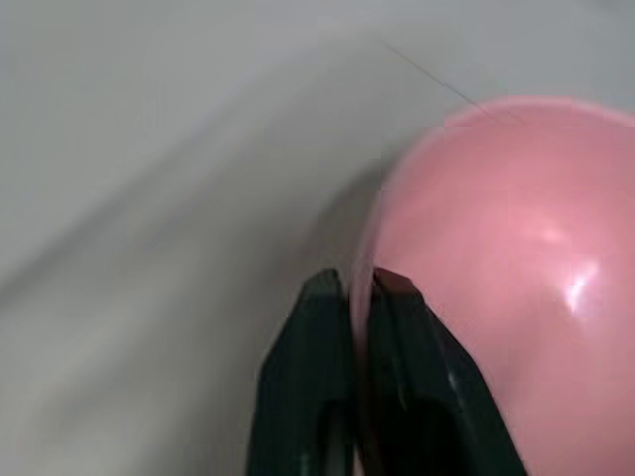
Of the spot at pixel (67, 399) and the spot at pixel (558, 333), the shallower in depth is the spot at pixel (67, 399).
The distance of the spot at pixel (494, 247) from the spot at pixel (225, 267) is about 8.9cm.
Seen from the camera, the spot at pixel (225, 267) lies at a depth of 13.0cm.
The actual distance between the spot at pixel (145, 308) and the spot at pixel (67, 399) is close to 3.0cm.
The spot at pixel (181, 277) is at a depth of 12.5cm.
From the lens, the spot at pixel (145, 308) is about 11.8cm away.
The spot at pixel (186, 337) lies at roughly 11.6cm from the camera.
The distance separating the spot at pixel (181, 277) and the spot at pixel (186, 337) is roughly 2.0cm.
